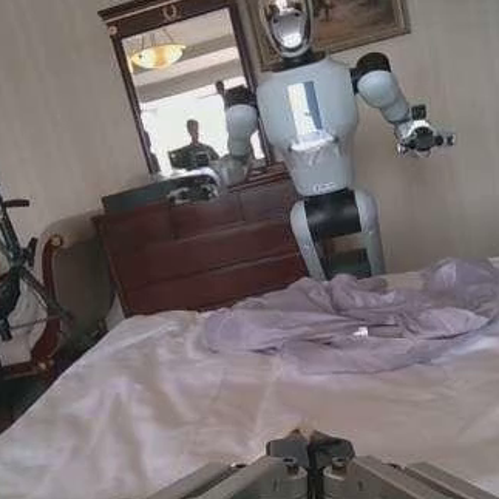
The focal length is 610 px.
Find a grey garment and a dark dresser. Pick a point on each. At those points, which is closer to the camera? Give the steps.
Grey garment: pixel (346, 325), depth ≈ 110.3 cm
Dark dresser: pixel (215, 252), depth ≈ 309.7 cm
Compare the depths: 110.3 < 309.7
Closer: grey garment
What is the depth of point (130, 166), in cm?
349.6
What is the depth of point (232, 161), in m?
1.94
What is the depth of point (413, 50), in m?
3.18
